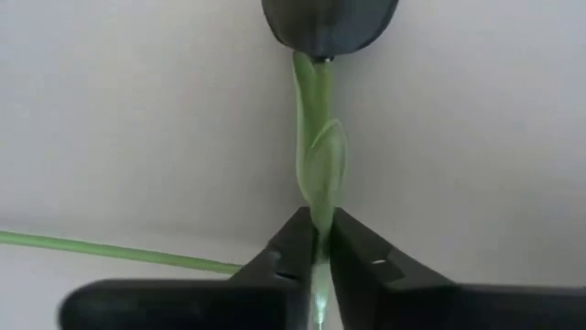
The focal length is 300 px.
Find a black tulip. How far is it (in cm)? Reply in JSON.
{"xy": [326, 27], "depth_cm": 7.1}
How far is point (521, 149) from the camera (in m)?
0.10
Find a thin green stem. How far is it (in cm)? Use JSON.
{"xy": [15, 238], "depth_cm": 12.6}
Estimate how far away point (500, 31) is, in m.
0.09
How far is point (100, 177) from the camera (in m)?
0.11
